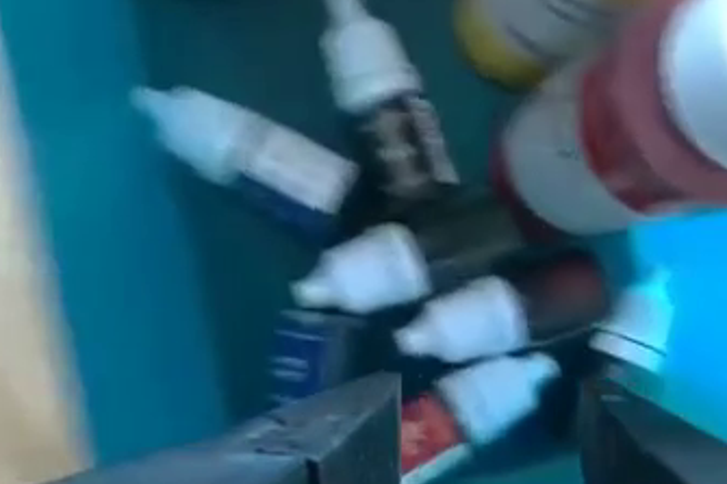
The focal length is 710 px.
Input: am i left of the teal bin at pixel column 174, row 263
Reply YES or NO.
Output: NO.
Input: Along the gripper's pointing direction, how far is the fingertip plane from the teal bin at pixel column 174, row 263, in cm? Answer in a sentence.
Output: To be level with the teal bin at pixel column 174, row 263, the gripper must still advance 5.5 cm.
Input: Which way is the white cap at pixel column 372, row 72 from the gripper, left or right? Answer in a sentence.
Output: The white cap at pixel column 372, row 72 lies to the gripper's left.
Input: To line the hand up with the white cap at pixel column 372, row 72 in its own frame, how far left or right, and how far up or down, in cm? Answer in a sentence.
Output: Aligning the claw with the white cap at pixel column 372, row 72 in the gripper frame takes 2.3 cm to the left and 4.5 cm up.
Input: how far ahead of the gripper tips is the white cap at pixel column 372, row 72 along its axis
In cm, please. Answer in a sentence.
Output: Depth-wise, along the approach, the white cap at pixel column 372, row 72 lies in front of the fingers by 5.7 cm.
